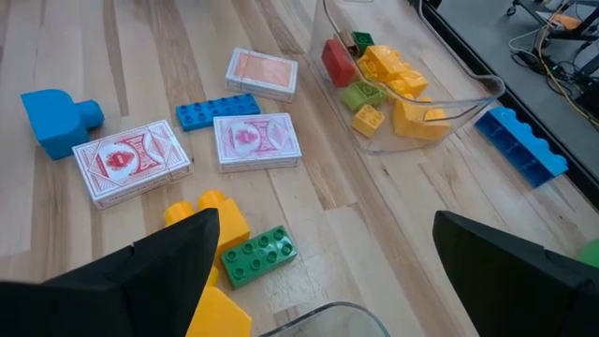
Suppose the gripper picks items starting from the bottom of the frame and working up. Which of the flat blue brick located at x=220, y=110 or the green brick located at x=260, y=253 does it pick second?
the flat blue brick
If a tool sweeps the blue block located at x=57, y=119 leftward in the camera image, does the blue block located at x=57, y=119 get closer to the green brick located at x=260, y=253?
no
